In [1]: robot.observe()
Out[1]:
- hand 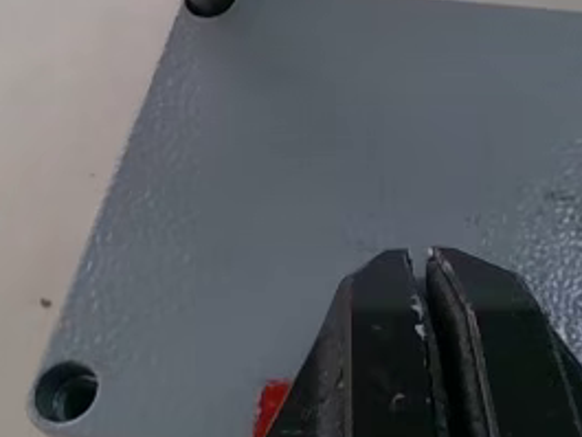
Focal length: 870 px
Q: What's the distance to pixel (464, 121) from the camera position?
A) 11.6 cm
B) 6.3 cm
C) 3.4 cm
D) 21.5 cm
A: A
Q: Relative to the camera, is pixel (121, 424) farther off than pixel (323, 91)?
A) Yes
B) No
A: B
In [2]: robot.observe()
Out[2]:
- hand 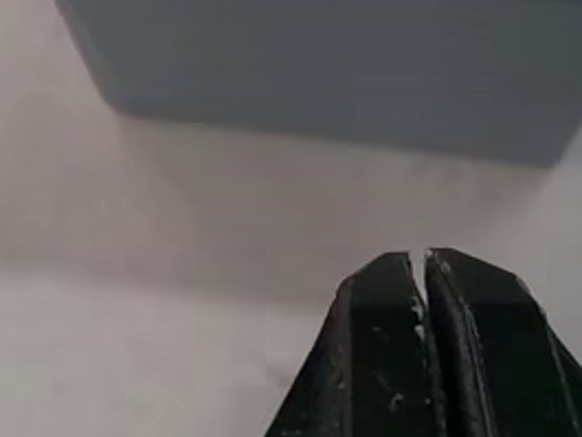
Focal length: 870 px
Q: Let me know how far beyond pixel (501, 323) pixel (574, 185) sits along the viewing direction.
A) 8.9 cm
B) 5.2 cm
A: B
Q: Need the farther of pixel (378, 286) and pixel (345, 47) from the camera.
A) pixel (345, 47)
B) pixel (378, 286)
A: A
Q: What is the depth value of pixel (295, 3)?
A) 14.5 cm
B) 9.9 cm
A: B
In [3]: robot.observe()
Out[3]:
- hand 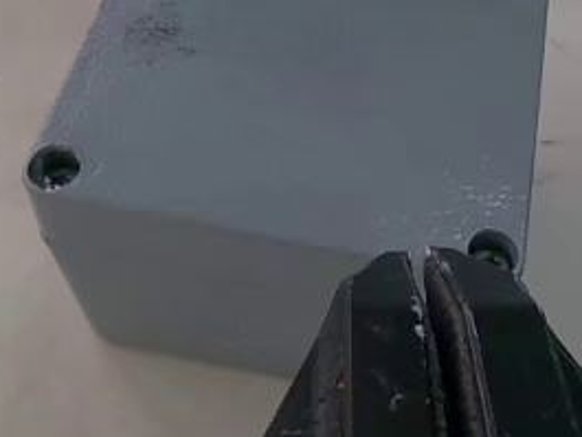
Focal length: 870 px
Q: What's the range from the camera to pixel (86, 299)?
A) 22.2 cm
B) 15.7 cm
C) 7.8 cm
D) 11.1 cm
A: B
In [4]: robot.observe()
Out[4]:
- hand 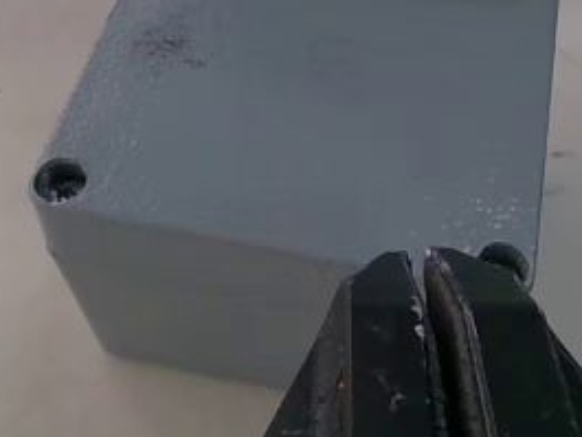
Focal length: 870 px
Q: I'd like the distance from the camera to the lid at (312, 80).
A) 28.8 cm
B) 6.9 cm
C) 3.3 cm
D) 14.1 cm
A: D
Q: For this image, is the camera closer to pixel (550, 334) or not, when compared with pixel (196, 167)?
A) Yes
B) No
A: A
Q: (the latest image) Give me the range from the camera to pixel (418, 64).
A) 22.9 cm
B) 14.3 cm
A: B
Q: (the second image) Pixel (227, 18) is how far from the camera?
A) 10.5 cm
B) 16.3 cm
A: A
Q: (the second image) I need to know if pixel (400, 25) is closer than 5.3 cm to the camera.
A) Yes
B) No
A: B
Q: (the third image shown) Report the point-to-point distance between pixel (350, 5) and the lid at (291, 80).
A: 2.0 cm
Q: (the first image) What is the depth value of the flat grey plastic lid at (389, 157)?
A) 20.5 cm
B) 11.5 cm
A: B
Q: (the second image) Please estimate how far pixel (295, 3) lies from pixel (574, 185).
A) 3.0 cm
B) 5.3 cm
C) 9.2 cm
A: B
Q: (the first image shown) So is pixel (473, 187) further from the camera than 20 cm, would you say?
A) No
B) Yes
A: A
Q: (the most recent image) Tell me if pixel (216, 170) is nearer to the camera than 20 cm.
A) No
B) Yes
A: B
